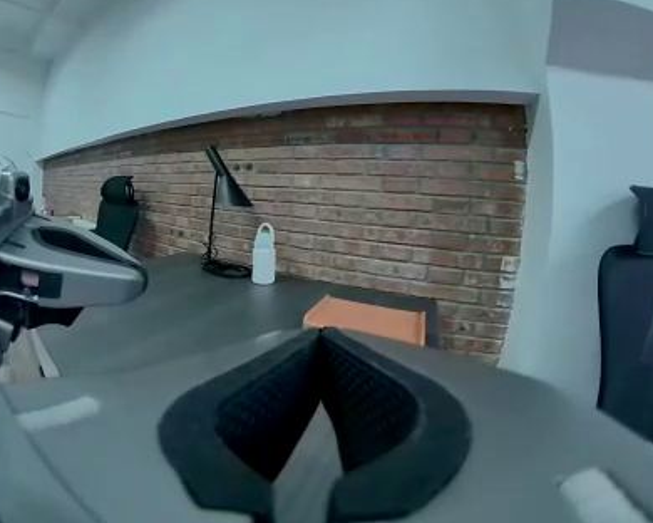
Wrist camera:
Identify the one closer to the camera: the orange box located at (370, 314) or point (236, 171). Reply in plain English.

The orange box located at (370, 314), it seems.

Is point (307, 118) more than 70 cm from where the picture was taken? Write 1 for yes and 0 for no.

1

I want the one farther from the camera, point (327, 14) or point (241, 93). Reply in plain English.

That would be point (241, 93).

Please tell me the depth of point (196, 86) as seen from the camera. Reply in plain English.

Looks like 93.0 cm.

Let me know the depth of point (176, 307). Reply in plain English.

It's 69.0 cm away.

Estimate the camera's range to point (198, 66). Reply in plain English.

Point (198, 66) sits about 90.7 cm away.

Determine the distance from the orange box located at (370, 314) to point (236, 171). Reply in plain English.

~89.4 cm

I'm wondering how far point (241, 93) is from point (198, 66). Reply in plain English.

I'd say 37.6 cm.

